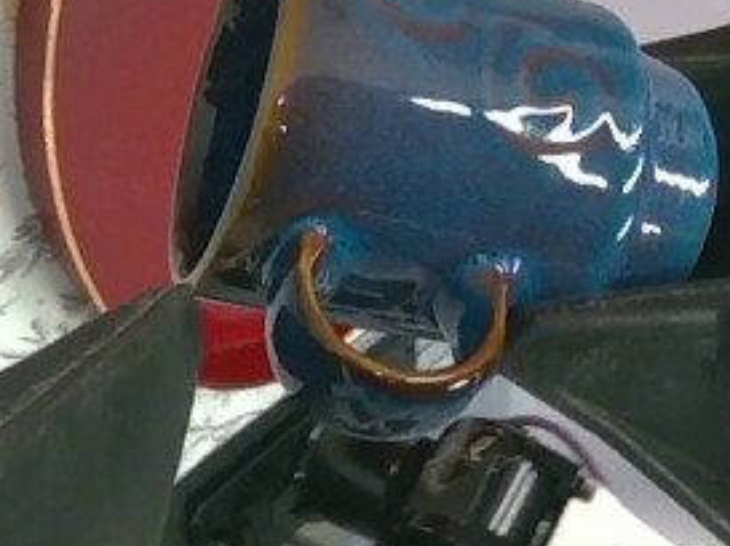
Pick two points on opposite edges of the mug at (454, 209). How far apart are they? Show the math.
Physical span ≈ 8.9 cm
Edge pixels: (188, 128), (679, 279)
Span in the image = sqrt((679 - 188)^2 + (279 - 128)^2) = 514 px
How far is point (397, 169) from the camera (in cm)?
14.8
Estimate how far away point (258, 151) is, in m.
0.142
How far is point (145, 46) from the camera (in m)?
0.406
